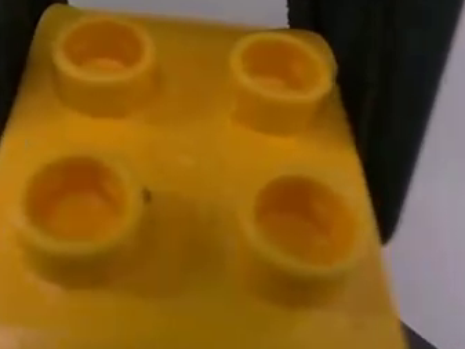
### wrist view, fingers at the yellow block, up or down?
Nudge it up.

